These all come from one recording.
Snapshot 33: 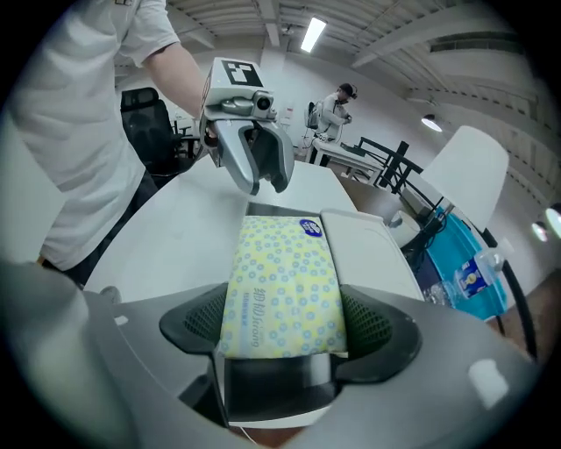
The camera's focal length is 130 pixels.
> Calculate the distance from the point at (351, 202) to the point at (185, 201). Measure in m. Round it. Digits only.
0.51
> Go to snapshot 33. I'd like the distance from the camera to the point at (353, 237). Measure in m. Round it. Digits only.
0.19
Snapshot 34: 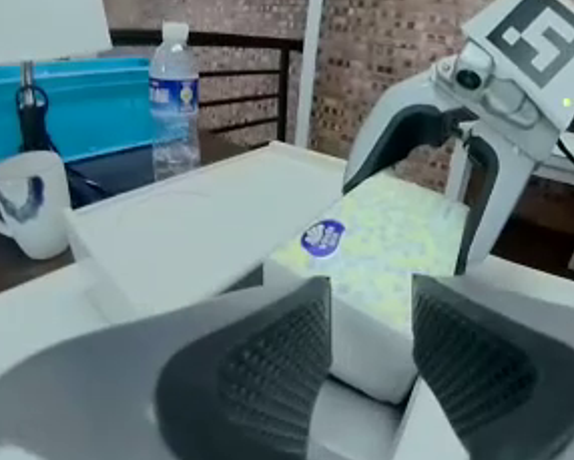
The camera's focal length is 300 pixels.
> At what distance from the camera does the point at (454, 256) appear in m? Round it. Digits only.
0.17
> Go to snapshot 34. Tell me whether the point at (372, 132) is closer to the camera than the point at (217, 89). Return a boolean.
true
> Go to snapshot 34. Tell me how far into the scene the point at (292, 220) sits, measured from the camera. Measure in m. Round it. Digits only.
0.26
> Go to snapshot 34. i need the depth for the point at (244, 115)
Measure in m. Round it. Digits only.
2.51
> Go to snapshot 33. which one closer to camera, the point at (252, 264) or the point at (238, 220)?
point at (252, 264)
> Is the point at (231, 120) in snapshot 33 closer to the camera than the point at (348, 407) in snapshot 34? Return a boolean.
true
